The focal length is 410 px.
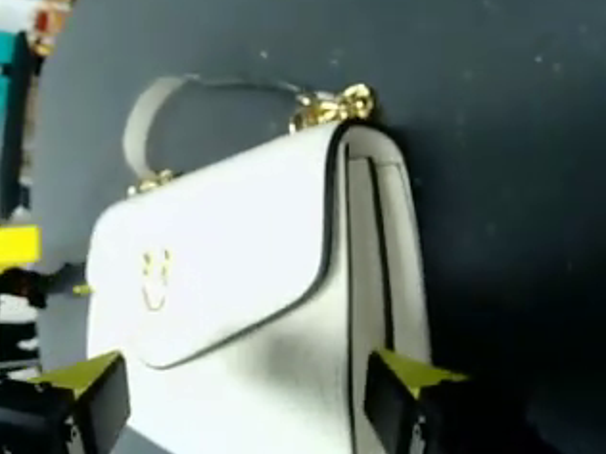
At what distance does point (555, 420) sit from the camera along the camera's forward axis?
10.8cm

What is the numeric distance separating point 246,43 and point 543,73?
0.16m

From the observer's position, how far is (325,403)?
11.5cm

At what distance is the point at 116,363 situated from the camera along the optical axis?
0.323 ft

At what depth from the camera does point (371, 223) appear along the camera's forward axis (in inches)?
5.28

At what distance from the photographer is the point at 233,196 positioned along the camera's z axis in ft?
0.48

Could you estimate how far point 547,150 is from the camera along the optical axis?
115mm

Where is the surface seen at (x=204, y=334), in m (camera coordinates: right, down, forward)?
(-0.036, 0.041, 0.147)

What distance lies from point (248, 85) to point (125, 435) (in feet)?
1.13

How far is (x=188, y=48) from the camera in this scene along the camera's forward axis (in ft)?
0.84

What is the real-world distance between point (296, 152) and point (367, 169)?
0.03 metres

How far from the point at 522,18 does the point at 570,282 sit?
0.296 feet

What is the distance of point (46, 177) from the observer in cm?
53.8

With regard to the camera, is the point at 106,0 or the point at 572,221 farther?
the point at 106,0

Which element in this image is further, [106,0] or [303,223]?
[106,0]

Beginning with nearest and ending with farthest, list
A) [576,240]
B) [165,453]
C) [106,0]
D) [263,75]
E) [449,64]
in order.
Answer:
[576,240]
[449,64]
[263,75]
[165,453]
[106,0]

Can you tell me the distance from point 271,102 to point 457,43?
0.331 ft

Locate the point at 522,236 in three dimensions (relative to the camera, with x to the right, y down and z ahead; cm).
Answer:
(7.3, 0.4, 12.2)

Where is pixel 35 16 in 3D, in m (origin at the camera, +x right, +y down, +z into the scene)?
(-2.219, -1.790, 2.556)

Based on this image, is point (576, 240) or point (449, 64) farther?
point (449, 64)

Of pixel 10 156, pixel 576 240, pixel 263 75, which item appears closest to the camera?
pixel 576 240

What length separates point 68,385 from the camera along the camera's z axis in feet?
0.26

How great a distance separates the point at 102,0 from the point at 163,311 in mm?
440
